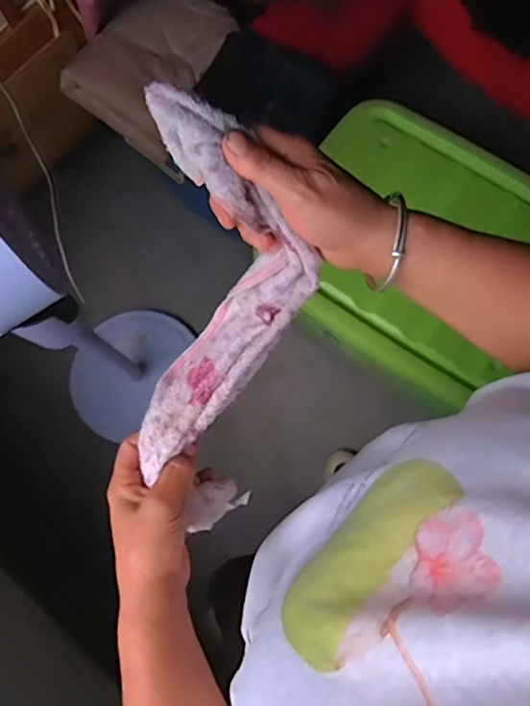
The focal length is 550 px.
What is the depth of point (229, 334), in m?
0.37
